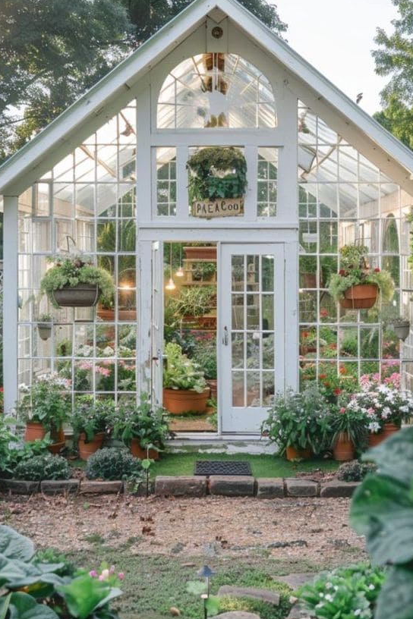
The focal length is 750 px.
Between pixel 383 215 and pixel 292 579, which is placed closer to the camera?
pixel 292 579

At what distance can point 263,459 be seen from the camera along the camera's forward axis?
24.5 feet

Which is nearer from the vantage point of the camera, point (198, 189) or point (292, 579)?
point (292, 579)

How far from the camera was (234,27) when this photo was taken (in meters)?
7.73

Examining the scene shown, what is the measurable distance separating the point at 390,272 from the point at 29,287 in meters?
3.83

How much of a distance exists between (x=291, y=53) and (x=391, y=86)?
13.8 meters

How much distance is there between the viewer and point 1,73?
16.4 meters

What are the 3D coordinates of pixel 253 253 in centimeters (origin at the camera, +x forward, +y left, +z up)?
(785, -50, 59)

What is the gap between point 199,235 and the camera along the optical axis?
7.84m

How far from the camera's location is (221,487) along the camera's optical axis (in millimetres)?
6432

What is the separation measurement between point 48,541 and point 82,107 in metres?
4.15

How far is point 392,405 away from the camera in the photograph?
289 inches

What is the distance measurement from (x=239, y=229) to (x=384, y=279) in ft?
5.16

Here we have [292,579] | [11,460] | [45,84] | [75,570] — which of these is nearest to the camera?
[75,570]

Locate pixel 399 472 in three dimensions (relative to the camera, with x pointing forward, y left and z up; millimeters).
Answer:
(1631, -418, -353)

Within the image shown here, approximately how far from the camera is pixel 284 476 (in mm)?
6865

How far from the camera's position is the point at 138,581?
172 inches

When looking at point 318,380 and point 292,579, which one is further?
point 318,380

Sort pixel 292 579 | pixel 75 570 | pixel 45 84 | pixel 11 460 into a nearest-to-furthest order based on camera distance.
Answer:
pixel 75 570 → pixel 292 579 → pixel 11 460 → pixel 45 84

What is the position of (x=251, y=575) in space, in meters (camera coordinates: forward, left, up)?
(4.44, -0.26, -1.55)

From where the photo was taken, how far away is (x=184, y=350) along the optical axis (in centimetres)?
1197

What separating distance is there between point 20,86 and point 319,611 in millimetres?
15511

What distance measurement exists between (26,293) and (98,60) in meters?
11.1
